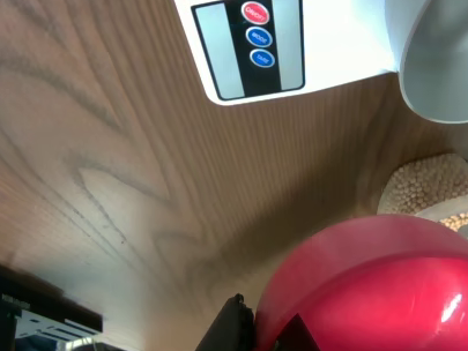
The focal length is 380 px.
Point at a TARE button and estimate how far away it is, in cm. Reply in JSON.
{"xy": [254, 13], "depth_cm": 19.2}
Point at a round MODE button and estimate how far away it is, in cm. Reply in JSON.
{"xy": [258, 35], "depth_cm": 20.3}
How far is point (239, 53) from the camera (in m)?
0.212
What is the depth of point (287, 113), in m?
0.285
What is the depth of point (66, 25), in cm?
19.3
